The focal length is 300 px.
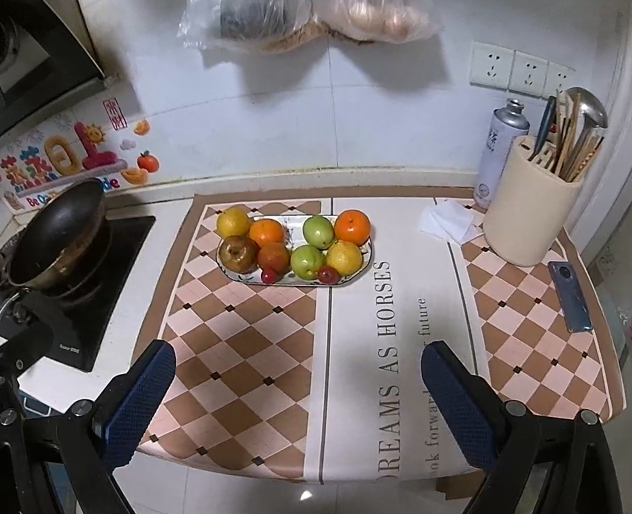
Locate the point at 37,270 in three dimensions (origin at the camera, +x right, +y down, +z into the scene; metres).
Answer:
(-0.647, 0.032, 0.485)

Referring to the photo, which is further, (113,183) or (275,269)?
(113,183)

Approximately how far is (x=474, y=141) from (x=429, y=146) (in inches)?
4.08

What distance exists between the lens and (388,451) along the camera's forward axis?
33.2cm

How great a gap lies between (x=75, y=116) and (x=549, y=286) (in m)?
1.087

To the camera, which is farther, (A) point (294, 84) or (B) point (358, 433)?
(A) point (294, 84)

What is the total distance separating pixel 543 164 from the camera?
14.67 inches

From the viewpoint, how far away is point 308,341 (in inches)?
17.54

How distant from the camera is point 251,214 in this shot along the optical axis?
0.634 meters

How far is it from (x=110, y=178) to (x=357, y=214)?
646 millimetres

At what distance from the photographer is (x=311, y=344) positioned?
443 millimetres

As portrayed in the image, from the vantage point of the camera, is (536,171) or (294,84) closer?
(536,171)

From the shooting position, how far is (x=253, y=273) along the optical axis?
520mm

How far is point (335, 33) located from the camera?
38.6 cm

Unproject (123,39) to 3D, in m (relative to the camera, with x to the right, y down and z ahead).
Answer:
(-0.356, -0.416, 0.377)

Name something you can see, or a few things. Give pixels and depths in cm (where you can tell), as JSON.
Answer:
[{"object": "spray can", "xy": [499, 149], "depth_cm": 48.0}, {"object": "black wok", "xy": [55, 231], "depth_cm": 55.4}, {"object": "cream utensil holder", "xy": [533, 217], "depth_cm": 41.1}, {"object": "brown pear", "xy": [238, 253], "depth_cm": 48.7}, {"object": "phone", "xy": [569, 295]}, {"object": "patterned oval plate", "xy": [294, 282], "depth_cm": 49.2}]

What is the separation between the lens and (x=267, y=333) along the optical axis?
45.8 centimetres

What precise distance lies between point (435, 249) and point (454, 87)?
31.4 centimetres
